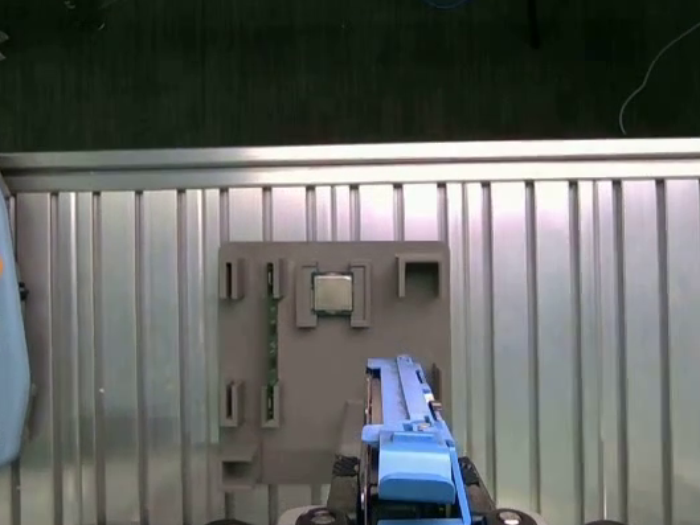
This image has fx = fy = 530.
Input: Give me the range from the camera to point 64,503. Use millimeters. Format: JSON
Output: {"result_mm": 490}
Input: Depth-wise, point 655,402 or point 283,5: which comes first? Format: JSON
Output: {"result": "point 655,402"}
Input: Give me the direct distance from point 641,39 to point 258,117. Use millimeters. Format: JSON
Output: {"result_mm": 971}
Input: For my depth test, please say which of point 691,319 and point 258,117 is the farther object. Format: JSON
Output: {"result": "point 258,117"}
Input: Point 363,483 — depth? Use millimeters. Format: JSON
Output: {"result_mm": 130}
